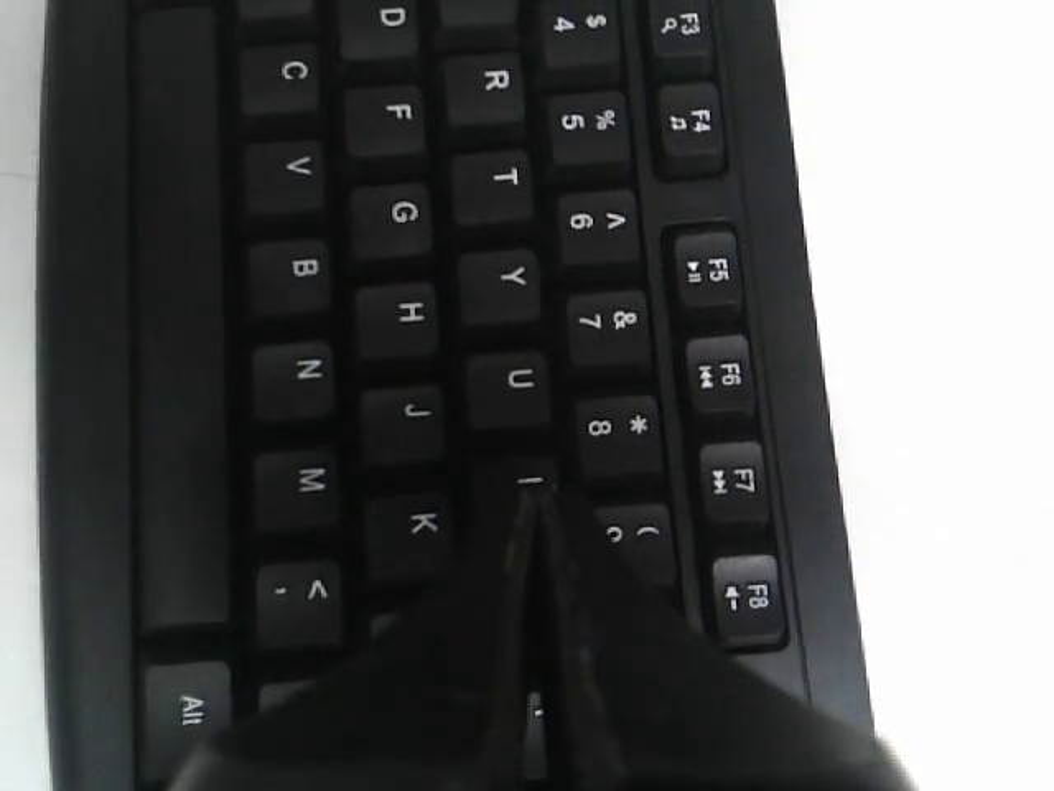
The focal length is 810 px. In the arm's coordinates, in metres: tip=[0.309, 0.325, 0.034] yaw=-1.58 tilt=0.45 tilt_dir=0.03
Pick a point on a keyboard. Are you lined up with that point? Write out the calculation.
Keyboard: pixel (392, 264)
Spot straight below the gripper: (533, 573)
Error right in the picture ≈ -0.026 m
Error up in the picture ≈ 0.054 m
Picture right, in the arm's axes = (cos(yaw), sin(yaw)) = (cos(-1.58), sin(-1.58)) = (-0.009, -1.000)
Picture up, in the arm's axes = (-sin(yaw), cos(yaw)) = (1.000, -0.009)
Move = error right * picture right + error up * picture up = -0.026 * (-0.009, -1.000) + 0.054 * (1.000, -0.009) = (0.054, 0.026) m
New position = tip + move = (0.309, 0.325) + (0.054, 0.026) = (0.363, 0.351) m
Length of the move = sqrt(0.054^2 + 0.026^2) = 0.060 m
Lined up (within 0.02 m)? 0.060 >= 0.02, so no
